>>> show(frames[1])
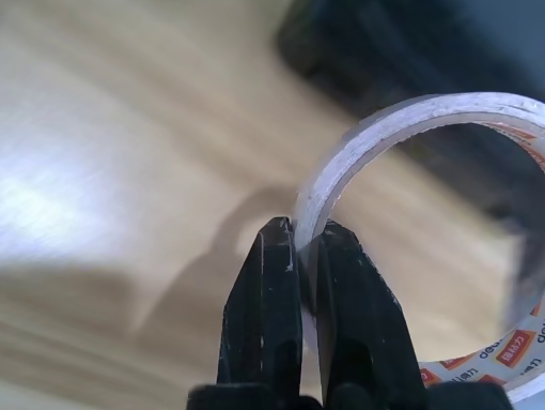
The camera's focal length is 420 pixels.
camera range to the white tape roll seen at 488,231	0.261 metres
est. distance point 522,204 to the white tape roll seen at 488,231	0.029 metres
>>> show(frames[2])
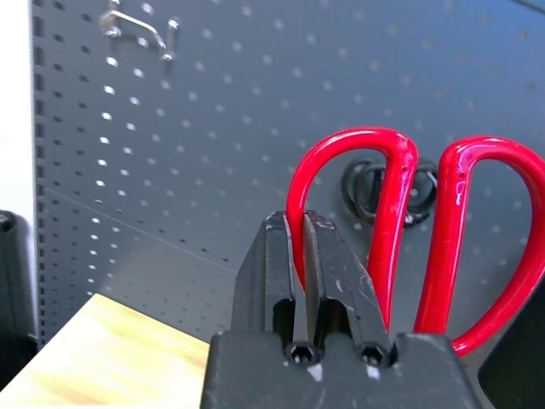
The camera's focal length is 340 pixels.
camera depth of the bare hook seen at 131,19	0.251 metres
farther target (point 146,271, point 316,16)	point 146,271
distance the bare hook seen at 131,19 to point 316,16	0.139 metres
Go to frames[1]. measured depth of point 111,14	0.164 metres
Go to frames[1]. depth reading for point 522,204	0.238 metres
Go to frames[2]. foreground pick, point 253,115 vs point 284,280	point 284,280
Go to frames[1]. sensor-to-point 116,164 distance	0.155 metres
